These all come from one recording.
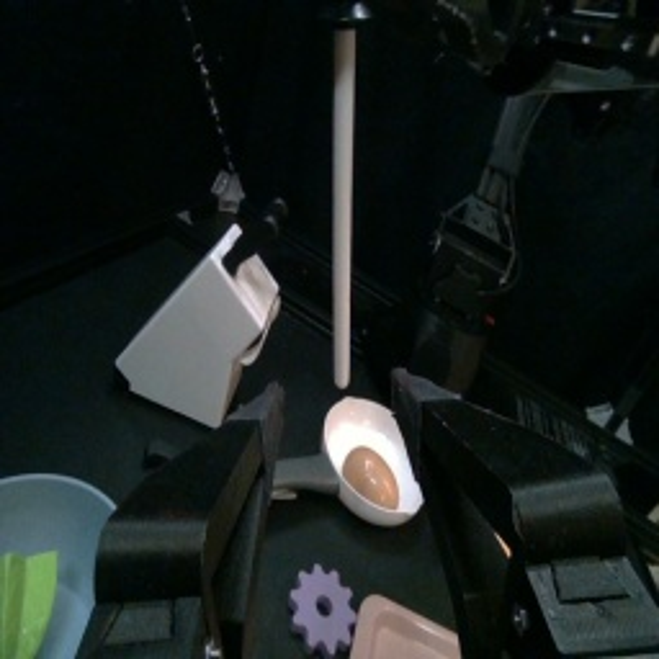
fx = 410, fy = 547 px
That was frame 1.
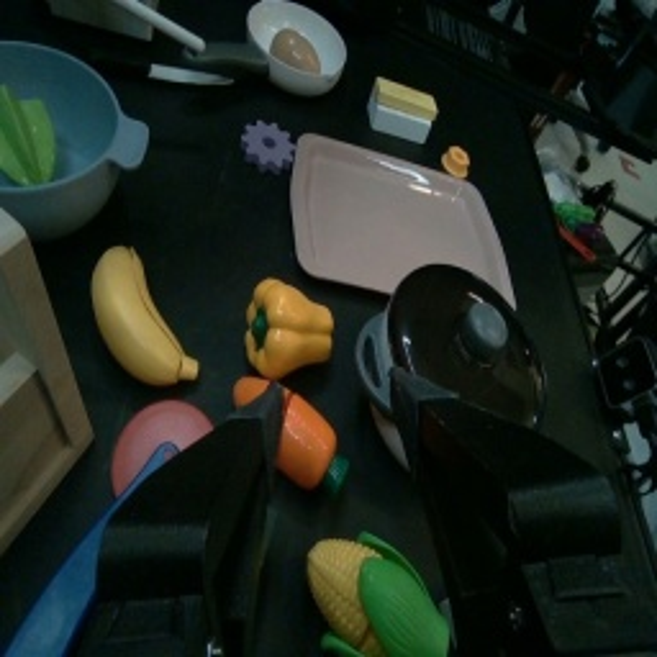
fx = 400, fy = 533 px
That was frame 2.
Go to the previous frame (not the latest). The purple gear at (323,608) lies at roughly 33.0 centimeters from the camera.
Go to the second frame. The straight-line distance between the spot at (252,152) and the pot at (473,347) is 26.3 centimeters.
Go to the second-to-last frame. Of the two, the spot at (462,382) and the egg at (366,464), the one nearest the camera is the egg at (366,464).
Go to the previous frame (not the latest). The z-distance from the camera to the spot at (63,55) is 42.3 centimeters.
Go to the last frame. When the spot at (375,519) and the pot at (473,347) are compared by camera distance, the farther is the spot at (375,519).
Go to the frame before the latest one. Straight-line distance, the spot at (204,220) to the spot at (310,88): 26.8 centimeters.
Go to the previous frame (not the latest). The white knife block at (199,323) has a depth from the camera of 38.2 centimeters.
